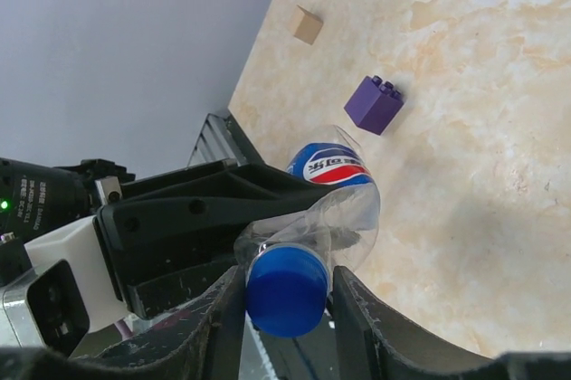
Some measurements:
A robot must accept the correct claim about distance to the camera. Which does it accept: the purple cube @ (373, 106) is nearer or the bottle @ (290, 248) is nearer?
The bottle is nearer

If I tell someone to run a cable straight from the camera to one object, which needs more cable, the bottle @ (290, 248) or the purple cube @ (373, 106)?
The purple cube

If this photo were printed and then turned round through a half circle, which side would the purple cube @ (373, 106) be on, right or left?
Left

